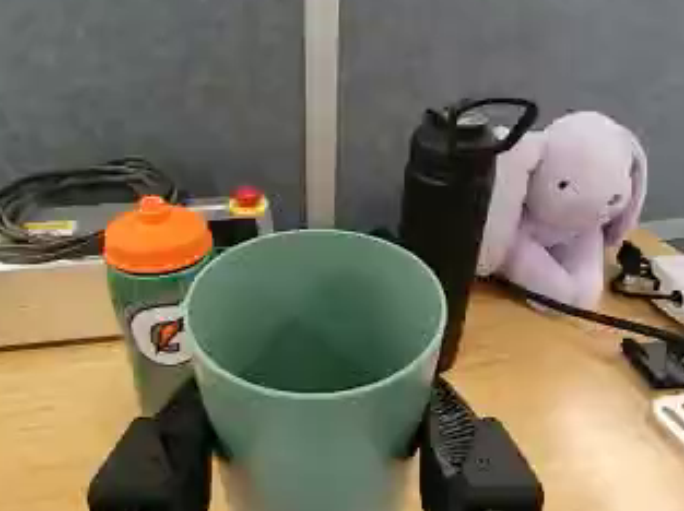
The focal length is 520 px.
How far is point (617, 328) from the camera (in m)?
0.582
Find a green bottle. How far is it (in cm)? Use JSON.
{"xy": [162, 315], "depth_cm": 33.9}
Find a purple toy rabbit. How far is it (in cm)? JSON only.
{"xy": [573, 195], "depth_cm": 53.4}
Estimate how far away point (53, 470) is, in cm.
42.0
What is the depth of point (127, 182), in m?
0.618
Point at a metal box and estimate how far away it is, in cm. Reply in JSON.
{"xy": [40, 289], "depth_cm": 49.6}
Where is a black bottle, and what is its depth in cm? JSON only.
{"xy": [446, 226], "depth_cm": 42.2}
